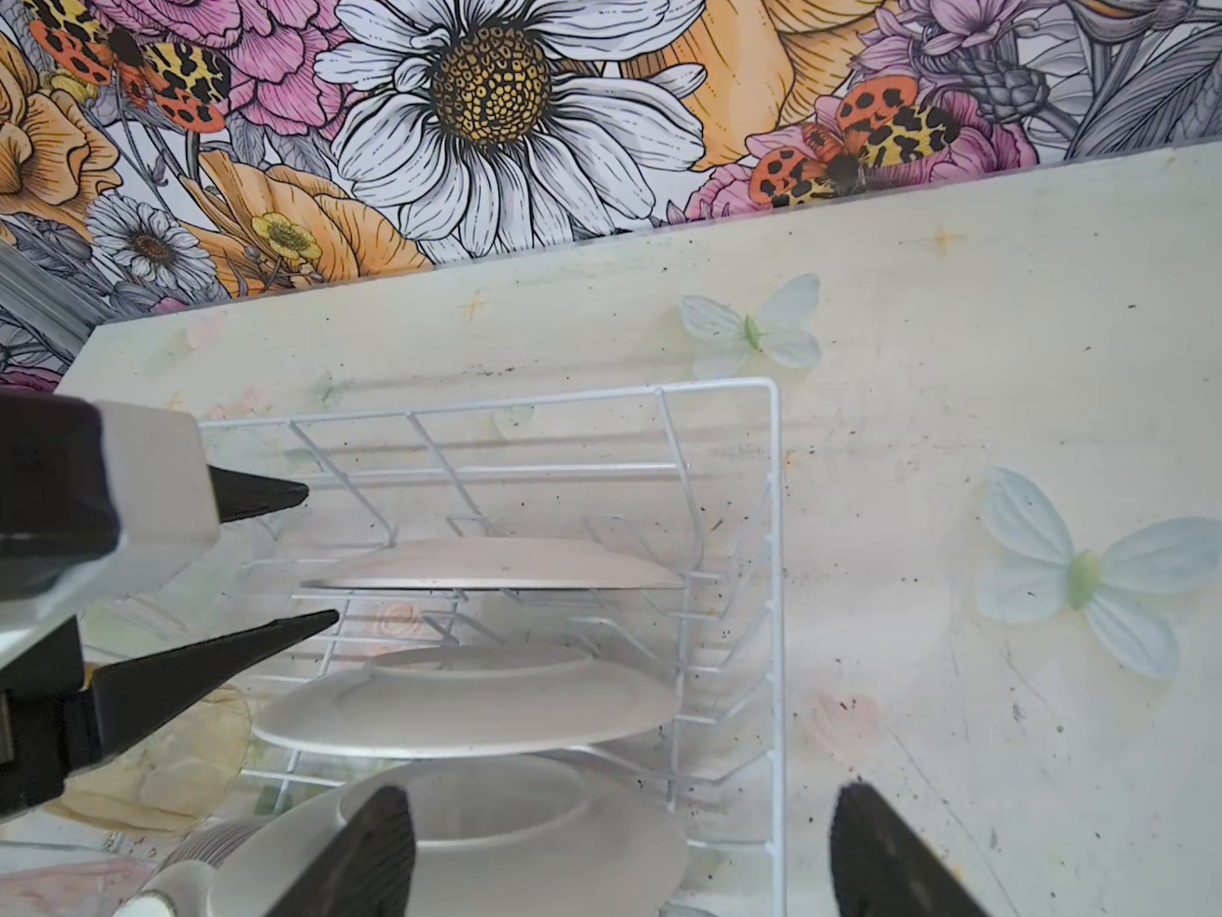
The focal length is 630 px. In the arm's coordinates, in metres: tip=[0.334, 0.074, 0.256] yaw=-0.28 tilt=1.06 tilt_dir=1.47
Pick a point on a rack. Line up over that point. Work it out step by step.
Rack: pixel (672, 453)
Spot straight below the gripper: (768, 863)
Error right in the image ≈ -0.035 m
Error up in the image ≈ 0.221 m
Image right, in the arm's axes = (cos(yaw), sin(yaw)) = (cos(-0.28), sin(-0.28)) = (0.961, -0.276)
Image up, in the arm's axes = (-sin(yaw), cos(yaw)) = (0.276, 0.961)
Move = error right · image right + error up · image up = -0.035 · (0.961, -0.276) + 0.221 · (0.276, 0.961) = (0.027, 0.222) m
New position = tip + move = (0.334, 0.074) + (0.027, 0.222) = (0.361, 0.296) m
Length of the move = √(0.027² + 0.222²) = 0.224 m
Already lined up (within 0.02 m)? 0.224 ≥ 0.02, so no
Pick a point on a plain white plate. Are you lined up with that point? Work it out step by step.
Plain white plate: pixel (548, 857)
Spot straight below the gripper: (768, 863)
Error right in the image ≈ -0.060 m
Error up in the image ≈ 0.000 m
Image right, in the arm's axes = (cos(yaw), sin(yaw)) = (cos(-0.28), sin(-0.28)) = (0.961, -0.276)
Image up, in the arm's axes = (-sin(yaw), cos(yaw)) = (0.276, 0.961)
Move = error right · image right + error up · image up = -0.060 · (0.961, -0.276) + 0.000 · (0.276, 0.961) = (-0.058, 0.017) m
New position = tip + move = (0.334, 0.074) + (-0.058, 0.017) = (0.276, 0.091) m
Length of the move = √((-0.058)² + 0.017²) = 0.060 m
Lined up (within 0.02 m)? 0.060 ≥ 0.02, so no
